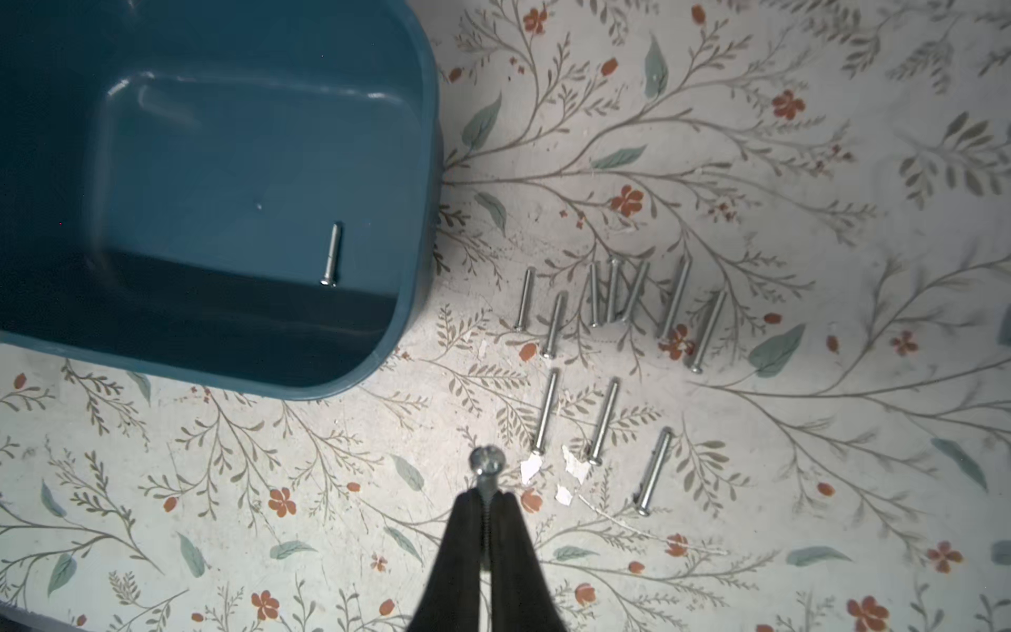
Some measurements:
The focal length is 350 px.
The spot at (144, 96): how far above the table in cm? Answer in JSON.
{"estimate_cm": 0.0}
